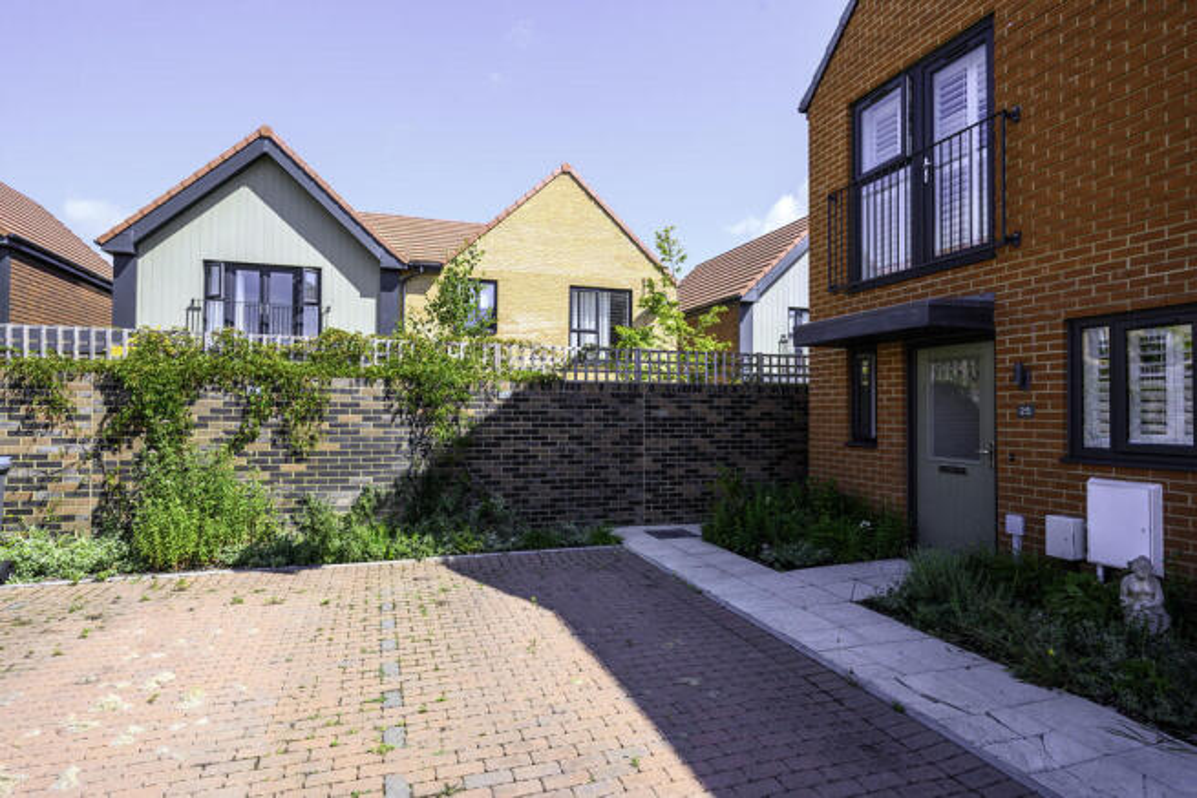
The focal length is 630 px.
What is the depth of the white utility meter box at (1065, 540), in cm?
470.9
